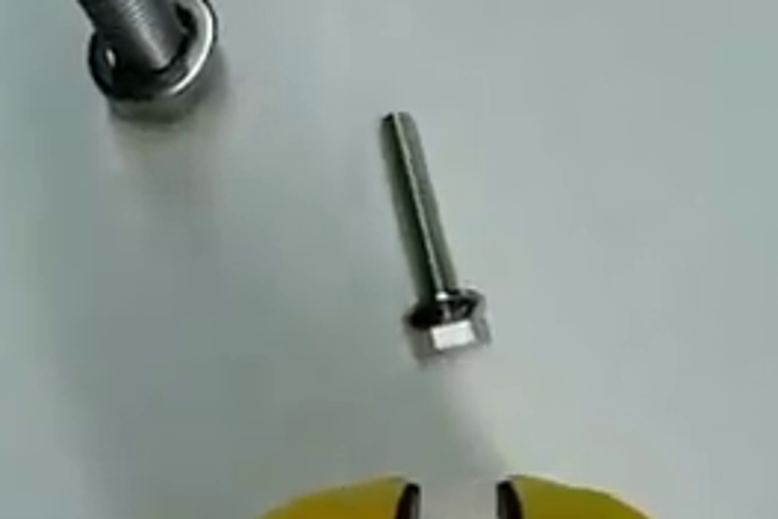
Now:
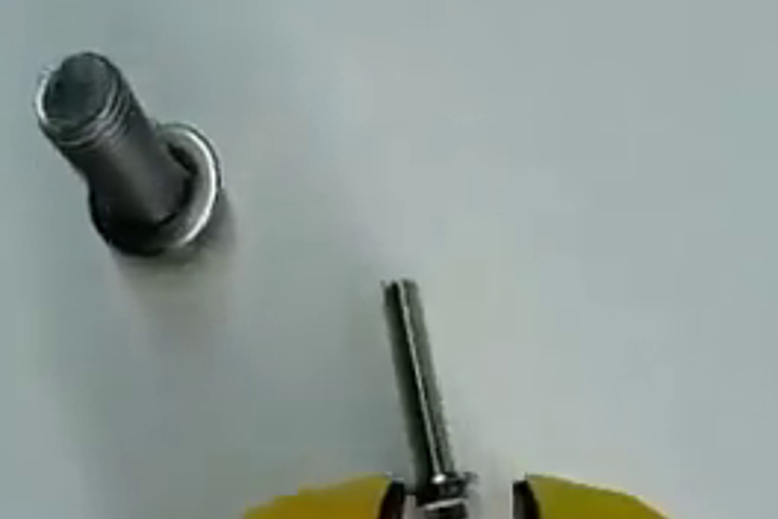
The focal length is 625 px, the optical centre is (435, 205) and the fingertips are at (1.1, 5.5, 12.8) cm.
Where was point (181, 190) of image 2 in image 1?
[180, 40]
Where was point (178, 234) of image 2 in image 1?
[175, 79]
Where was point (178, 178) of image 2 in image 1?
[178, 30]
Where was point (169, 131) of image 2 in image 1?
out of view
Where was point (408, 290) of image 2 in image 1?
[404, 122]
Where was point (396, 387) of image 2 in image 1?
[394, 222]
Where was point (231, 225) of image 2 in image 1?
[227, 81]
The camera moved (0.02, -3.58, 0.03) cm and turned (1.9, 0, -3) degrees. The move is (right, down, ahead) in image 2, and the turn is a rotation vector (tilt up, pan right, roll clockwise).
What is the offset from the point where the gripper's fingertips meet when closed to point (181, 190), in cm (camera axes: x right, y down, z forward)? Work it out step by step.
Same point in image 1: (180, 40)
Lens distortion: too large to triangulate
Estimated depth ≈ 14.3 cm
Right of the camera ≈ -6.2 cm
Down from the camera ≈ -0.4 cm
From the fingertips = (right, down, depth) - fingertips = (-6.2, -0.4, 14.3) - (1.1, 5.5, 12.8) = (-7.3, -5.9, 1.5) cm
Would the fingertips close on that exact spot? no
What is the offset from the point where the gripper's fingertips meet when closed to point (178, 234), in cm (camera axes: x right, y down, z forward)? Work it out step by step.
Same point in image 1: (175, 79)
Lens distortion: too large to triangulate
Estimated depth ≈ 14.3 cm
Right of the camera ≈ -6.3 cm
Down from the camera ≈ 0.7 cm
From the fingertips = (right, down, depth) - fingertips = (-6.3, 0.7, 14.3) - (1.1, 5.5, 12.8) = (-7.4, -4.8, 1.5) cm
Would the fingertips close on that exact spot? no
